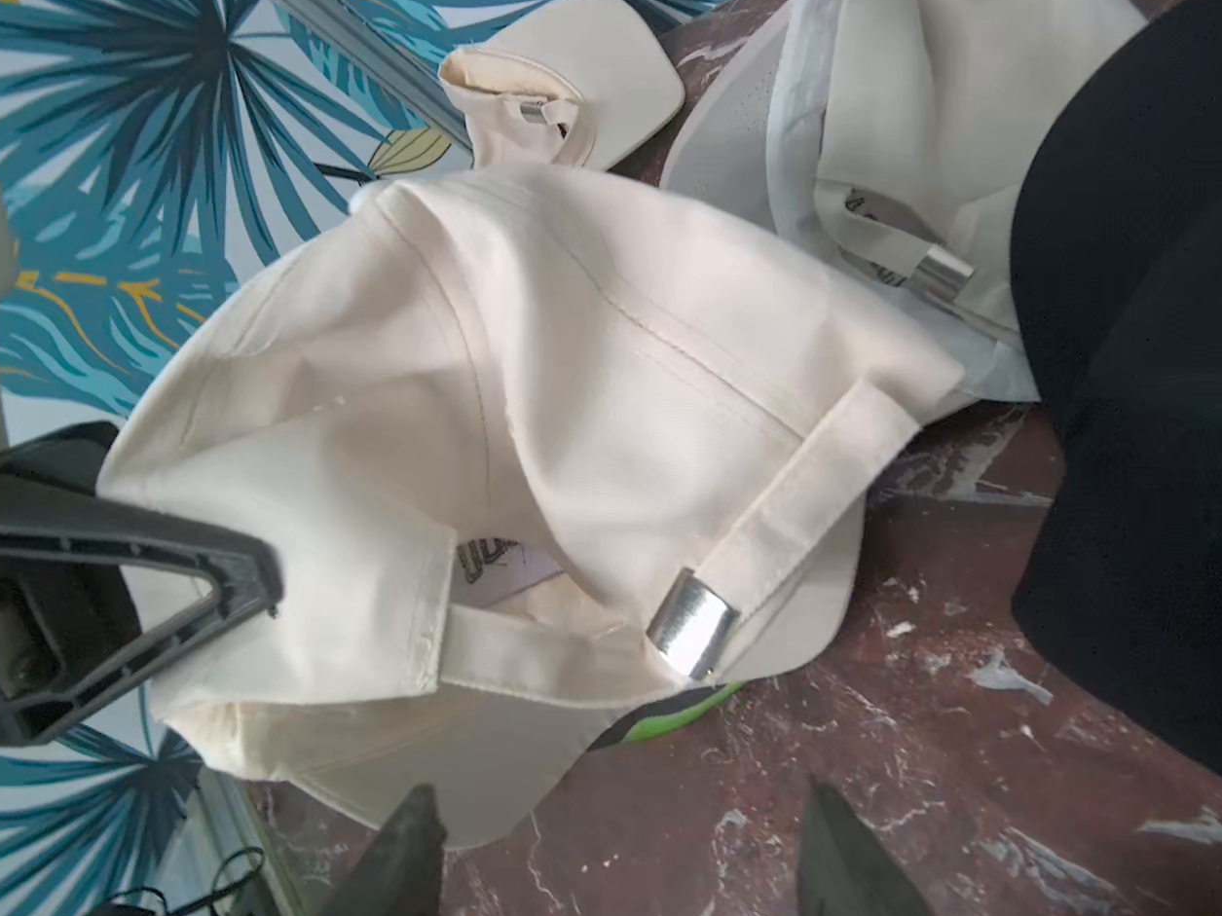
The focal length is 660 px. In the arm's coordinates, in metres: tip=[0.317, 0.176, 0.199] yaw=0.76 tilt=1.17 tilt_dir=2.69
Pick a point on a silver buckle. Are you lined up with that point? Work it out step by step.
Silver buckle: at (692, 620)
Spot straight below the gripper: (986, 866)
Offset right in the image: about -0.021 m
Offset up in the image: about 0.046 m
Image right, in the arm's axes = (cos(yaw), sin(yaw)) = (cos(0.76), sin(0.76)) = (0.725, 0.689)
Image up, in the arm's axes = (-sin(yaw), cos(yaw)) = (-0.689, 0.725)
Move = offset right * image right + offset up * image up = -0.021 * (0.725, 0.689) + 0.046 * (-0.689, 0.725) = (-0.047, 0.019) m
Goal = tip + move = (0.317, 0.176) + (-0.047, 0.019) = (0.270, 0.195) m
Length of the move = sqrt((-0.047)^2 + 0.019^2) = 0.051 m
Lined up (within 0.02 m)? 0.051 >= 0.02, so no
